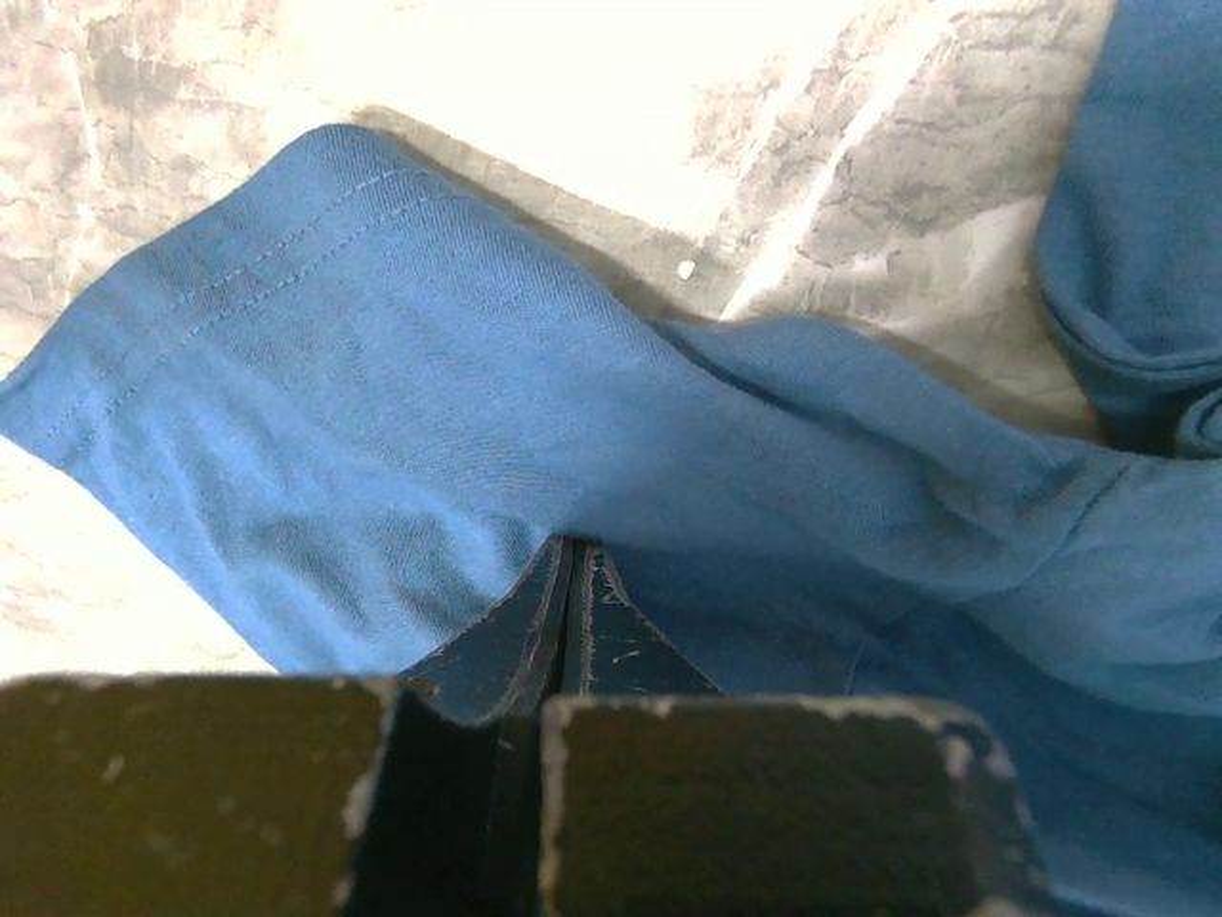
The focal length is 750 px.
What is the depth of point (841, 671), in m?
0.140
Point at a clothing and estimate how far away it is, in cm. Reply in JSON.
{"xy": [346, 392], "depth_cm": 14.3}
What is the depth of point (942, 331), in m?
0.119
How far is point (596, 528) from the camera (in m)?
0.140
